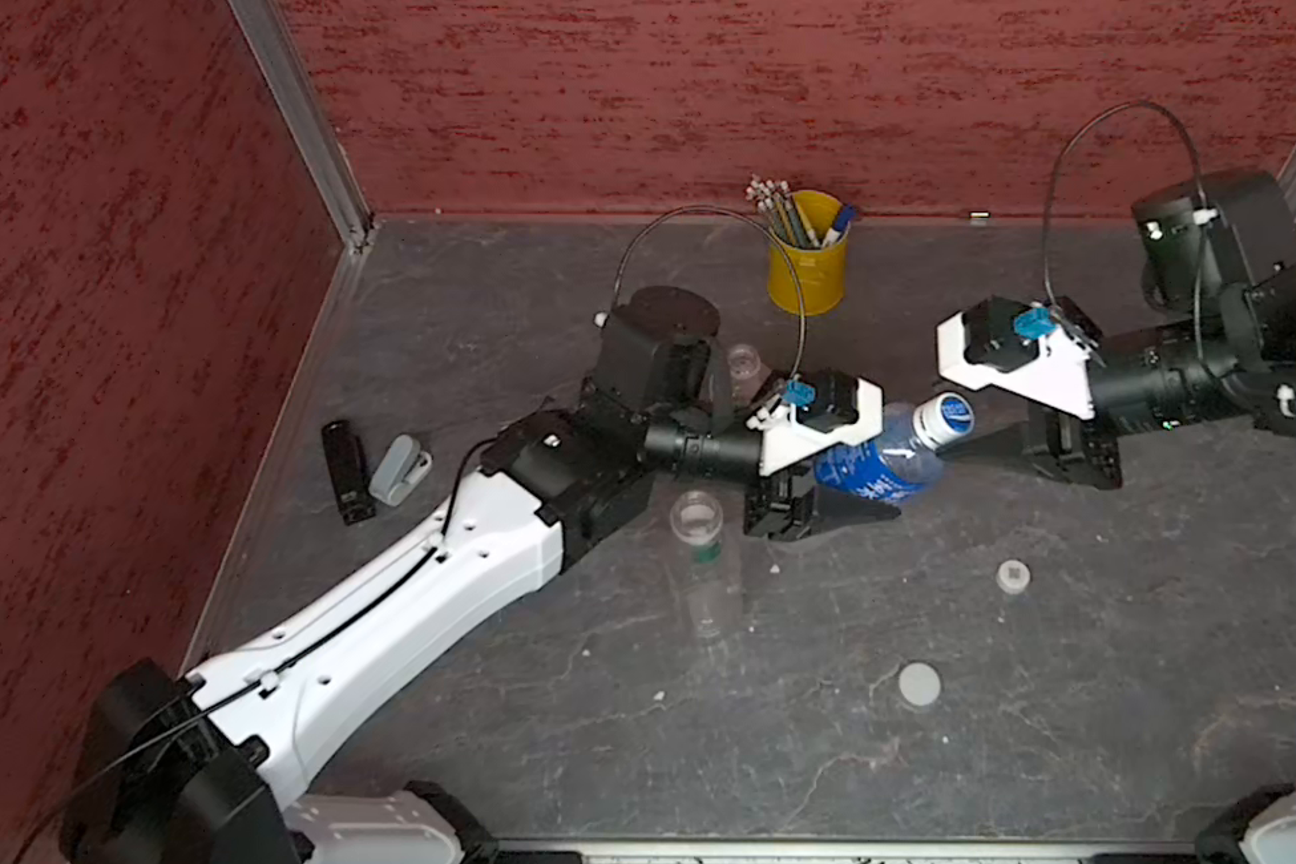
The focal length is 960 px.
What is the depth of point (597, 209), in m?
1.265
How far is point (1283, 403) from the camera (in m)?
0.436
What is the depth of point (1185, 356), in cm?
50.5
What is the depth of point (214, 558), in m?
0.984
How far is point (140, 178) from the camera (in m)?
0.857
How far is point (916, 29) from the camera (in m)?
1.051
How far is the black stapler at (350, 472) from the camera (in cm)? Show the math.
Real size ~ 11.2 cm
Edges: (337, 419), (363, 524)
Size in the image = sqrt((363 - 337)**2 + (524 - 419)**2) = 108 px
Distance from the camera = focal length * real size / size in the image = 960 * 11.2 / 108 = 99.6 cm
